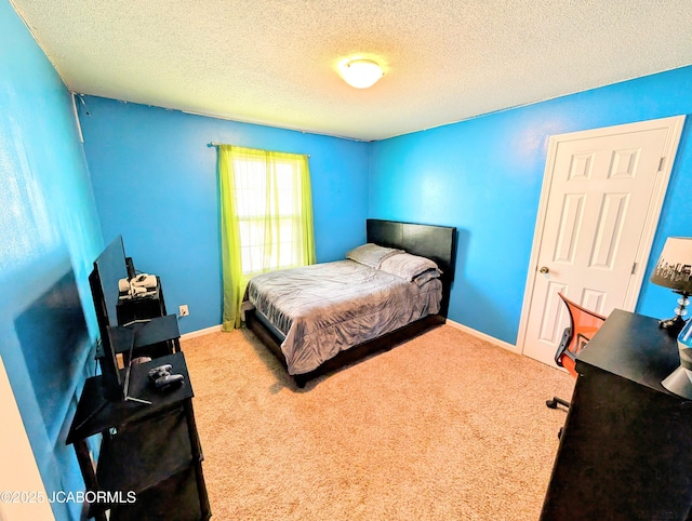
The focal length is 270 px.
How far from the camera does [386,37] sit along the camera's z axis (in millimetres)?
1443

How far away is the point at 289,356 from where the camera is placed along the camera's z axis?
210cm

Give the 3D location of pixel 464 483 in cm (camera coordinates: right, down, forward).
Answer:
(65, 122, 146)

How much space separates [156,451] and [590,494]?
5.68 ft

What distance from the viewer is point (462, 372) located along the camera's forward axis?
2389mm

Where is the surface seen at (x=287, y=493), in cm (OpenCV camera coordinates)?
(-31, 123, 141)

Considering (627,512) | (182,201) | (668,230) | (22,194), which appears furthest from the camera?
(182,201)

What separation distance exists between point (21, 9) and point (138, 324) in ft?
5.55

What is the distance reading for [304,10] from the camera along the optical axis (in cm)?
124

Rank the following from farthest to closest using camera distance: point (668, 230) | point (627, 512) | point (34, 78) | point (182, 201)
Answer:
1. point (182, 201)
2. point (668, 230)
3. point (34, 78)
4. point (627, 512)

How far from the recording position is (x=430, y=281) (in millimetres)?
3090

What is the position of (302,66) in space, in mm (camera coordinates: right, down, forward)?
(-289, -1280, 1754)

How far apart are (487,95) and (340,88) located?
1240 mm

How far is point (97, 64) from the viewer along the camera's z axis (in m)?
1.73

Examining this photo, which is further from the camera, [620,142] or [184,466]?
[620,142]

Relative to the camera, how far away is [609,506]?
870mm

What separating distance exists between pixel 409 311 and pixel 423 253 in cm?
93

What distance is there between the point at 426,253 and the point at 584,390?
2601mm

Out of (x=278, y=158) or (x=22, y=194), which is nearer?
(x=22, y=194)

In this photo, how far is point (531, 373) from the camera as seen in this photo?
7.83 feet

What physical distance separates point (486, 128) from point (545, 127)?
0.54 meters

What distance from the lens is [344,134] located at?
12.0 feet

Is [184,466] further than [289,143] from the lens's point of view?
No
